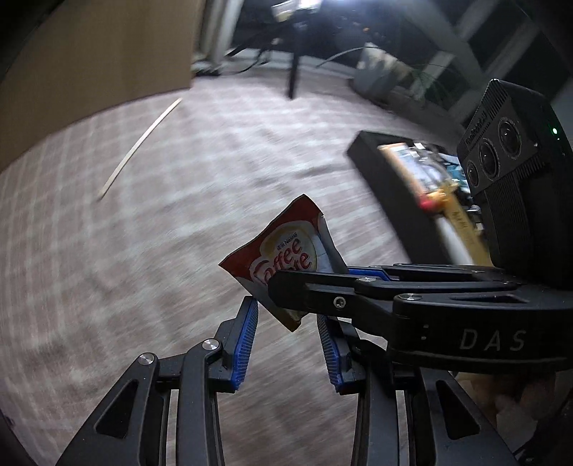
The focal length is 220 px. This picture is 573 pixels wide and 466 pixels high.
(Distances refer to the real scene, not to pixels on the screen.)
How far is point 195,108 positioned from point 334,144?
0.225m

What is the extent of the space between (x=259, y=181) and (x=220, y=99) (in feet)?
0.603

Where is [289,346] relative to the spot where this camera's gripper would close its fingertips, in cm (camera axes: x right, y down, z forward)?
(0.3, 6.1, 5.4)

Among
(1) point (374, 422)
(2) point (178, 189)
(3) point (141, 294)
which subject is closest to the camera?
(1) point (374, 422)

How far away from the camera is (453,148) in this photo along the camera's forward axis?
2.029ft

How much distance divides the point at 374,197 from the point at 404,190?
5.3cm

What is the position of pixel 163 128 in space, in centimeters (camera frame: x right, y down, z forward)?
(-16.7, -15.4, 23.9)

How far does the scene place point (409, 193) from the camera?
248 mm

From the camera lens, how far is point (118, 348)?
134mm

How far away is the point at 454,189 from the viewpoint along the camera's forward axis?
24.0 cm

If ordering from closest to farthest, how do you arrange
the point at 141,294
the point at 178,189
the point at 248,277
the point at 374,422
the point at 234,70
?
1. the point at 374,422
2. the point at 248,277
3. the point at 141,294
4. the point at 178,189
5. the point at 234,70

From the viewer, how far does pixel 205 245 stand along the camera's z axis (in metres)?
0.199

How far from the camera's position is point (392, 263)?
0.261m

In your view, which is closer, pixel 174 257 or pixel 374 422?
pixel 374 422

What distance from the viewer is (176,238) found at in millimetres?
192

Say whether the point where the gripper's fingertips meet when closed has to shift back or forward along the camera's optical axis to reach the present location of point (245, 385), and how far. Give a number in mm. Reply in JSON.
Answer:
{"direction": "forward", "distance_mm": 28}

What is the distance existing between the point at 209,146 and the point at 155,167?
0.240ft

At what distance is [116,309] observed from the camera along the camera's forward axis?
5.81 inches

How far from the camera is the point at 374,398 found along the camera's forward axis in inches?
2.00

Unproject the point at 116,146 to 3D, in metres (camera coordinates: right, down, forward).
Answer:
(-0.223, -0.124, 0.206)

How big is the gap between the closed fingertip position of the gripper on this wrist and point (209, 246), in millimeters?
105

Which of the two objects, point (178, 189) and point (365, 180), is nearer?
point (178, 189)

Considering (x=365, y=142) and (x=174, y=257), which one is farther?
(x=365, y=142)

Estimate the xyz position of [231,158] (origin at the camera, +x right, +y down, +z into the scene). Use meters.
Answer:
(-0.066, -0.100, 0.249)

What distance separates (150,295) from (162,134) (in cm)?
20.8

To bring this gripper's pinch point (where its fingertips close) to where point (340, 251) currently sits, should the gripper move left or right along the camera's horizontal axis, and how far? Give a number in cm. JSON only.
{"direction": "right", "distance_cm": 6.1}

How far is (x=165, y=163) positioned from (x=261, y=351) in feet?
0.742
